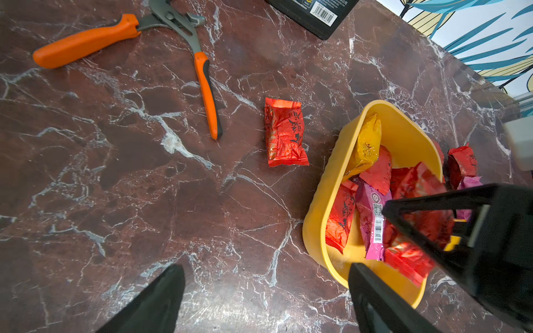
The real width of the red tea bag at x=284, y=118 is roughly 5.2 centimeters.
